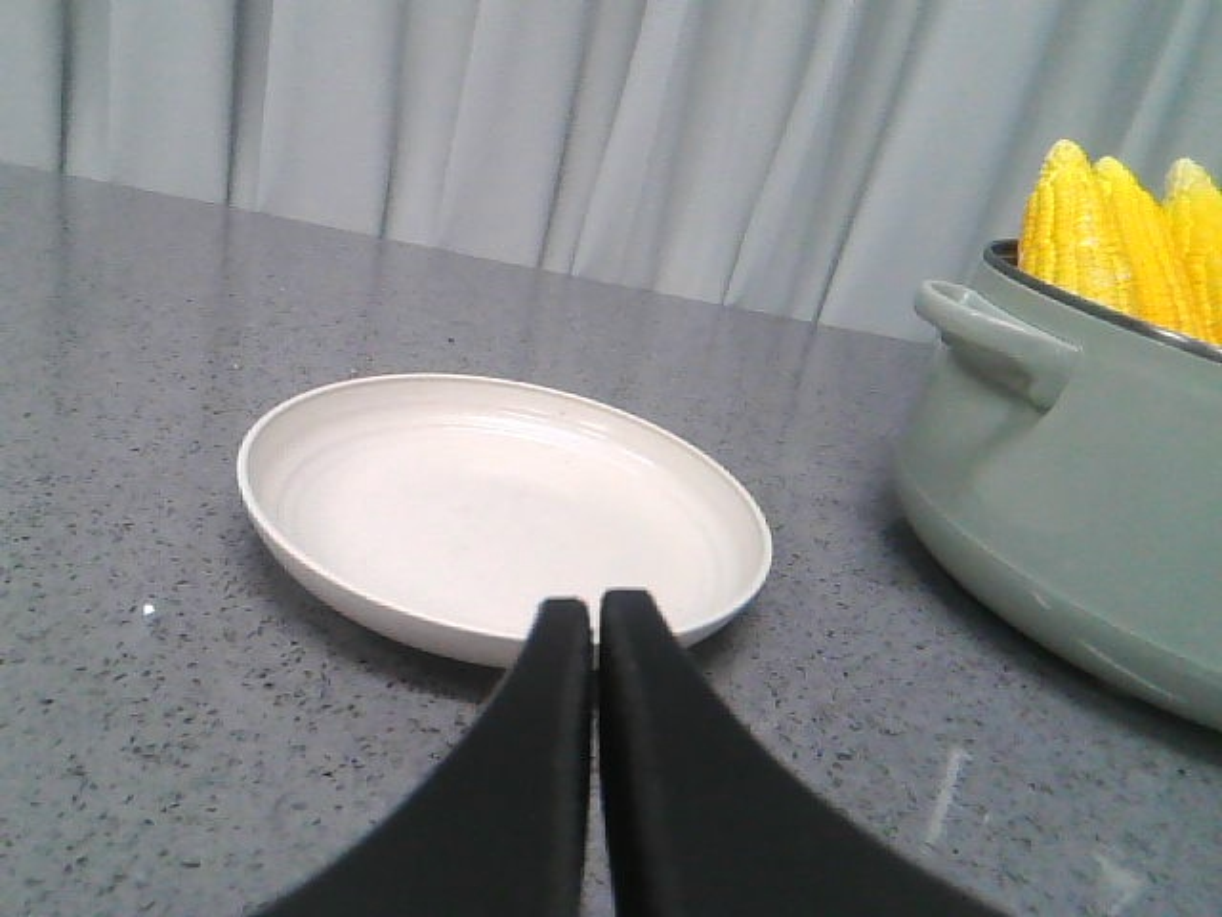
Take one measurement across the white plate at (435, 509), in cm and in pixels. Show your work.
Physical span ~ 18.4 cm
Endpoints: (236, 466), (764, 581)
Span in the image = sqrt((764 - 236)**2 + (581 - 466)**2) = 540 px
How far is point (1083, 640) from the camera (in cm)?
33.7
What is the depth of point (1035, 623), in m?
0.35
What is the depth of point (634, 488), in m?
0.41
